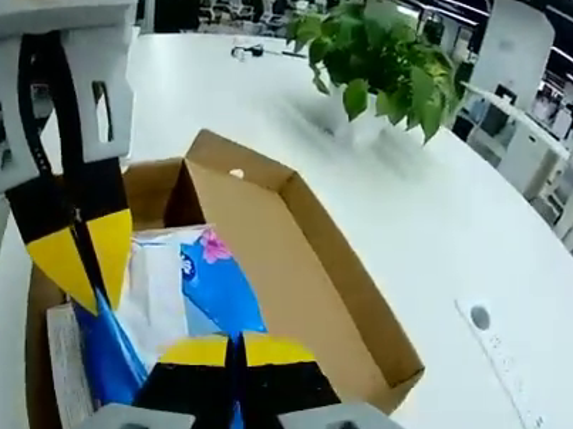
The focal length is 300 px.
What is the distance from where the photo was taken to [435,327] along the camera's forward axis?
0.327 metres

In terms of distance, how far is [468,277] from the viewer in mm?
403

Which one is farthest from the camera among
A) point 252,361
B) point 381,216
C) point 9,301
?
point 381,216

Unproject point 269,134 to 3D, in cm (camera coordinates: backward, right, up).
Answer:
(-58.4, -3.2, 16.0)

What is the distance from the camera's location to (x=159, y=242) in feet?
0.461

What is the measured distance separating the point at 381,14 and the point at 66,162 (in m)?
0.551

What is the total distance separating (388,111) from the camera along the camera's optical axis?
0.507 metres

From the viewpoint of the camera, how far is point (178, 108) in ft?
1.958

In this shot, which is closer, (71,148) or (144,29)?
(71,148)

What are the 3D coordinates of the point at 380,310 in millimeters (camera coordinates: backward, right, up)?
(-281, 96, -95)

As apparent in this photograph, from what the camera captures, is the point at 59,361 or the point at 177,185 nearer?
the point at 59,361

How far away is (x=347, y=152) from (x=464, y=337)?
0.411 meters

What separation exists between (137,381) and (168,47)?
49.88 inches

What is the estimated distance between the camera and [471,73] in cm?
408.0

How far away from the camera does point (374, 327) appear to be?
279 mm

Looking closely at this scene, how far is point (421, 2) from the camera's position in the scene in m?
4.496

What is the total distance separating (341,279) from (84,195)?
272mm

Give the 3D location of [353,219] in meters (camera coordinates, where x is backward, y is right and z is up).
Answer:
(-0.443, 0.101, -0.008)

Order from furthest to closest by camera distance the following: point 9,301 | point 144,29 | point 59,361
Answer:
point 144,29 > point 9,301 > point 59,361

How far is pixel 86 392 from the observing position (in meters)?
0.141

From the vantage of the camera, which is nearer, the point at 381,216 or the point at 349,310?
the point at 349,310

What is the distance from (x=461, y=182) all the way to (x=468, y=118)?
11.147ft

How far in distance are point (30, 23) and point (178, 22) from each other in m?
2.832
